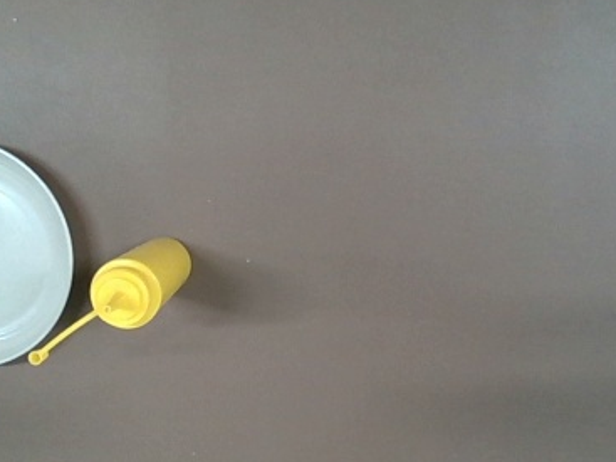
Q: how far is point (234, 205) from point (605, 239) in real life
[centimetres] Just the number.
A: 31.7
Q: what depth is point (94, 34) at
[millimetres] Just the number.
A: 544
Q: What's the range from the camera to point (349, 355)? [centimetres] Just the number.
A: 57.0
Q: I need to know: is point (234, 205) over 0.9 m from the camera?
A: No.
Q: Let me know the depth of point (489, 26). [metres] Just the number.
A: 0.545
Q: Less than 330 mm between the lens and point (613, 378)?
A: No.
